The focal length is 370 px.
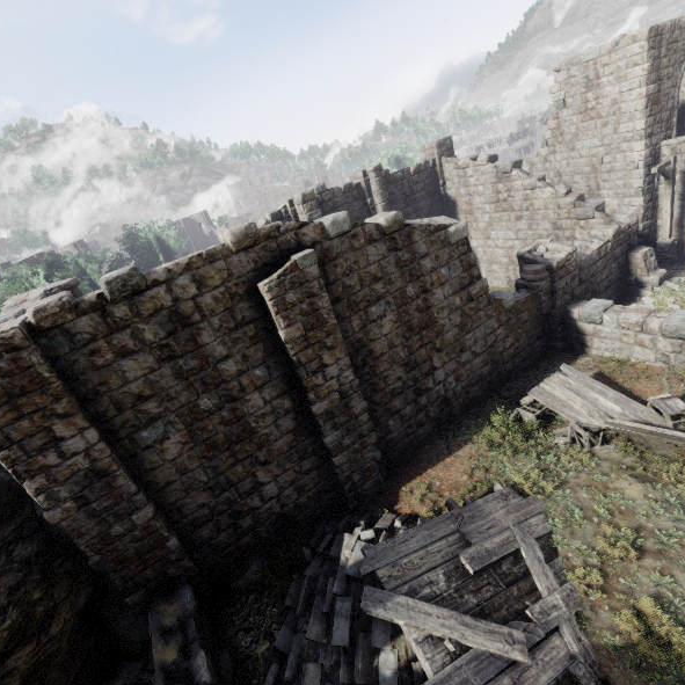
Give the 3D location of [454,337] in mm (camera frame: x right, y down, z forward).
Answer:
(3354, -151, 11067)

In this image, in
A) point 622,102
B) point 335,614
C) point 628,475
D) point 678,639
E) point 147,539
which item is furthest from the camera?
point 622,102

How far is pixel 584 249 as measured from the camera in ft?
45.4

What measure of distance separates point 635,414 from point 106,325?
1212 centimetres

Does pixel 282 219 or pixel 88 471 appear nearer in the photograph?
pixel 88 471

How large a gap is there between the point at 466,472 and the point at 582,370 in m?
5.66

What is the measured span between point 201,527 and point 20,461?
3.84 m

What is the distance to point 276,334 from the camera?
8152 mm

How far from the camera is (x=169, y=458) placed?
7669 millimetres

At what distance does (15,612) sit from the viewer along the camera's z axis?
21.8ft

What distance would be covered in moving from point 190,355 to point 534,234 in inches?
669

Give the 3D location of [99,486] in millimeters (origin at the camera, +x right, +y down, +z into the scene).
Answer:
(-4424, 2604, 6802)

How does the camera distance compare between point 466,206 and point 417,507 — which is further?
point 466,206

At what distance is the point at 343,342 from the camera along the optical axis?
863cm

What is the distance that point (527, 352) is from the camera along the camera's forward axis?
517 inches

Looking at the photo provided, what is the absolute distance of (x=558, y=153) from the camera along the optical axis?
20.1 metres

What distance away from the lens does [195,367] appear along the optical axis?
7448 mm

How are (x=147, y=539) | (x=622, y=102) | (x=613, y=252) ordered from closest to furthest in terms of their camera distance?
1. (x=147, y=539)
2. (x=613, y=252)
3. (x=622, y=102)

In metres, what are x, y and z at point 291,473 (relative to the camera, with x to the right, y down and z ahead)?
(-1.26, 3.23, 9.27)

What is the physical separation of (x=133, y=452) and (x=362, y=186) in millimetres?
16052

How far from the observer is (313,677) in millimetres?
6665

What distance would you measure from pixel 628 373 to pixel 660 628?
298 inches
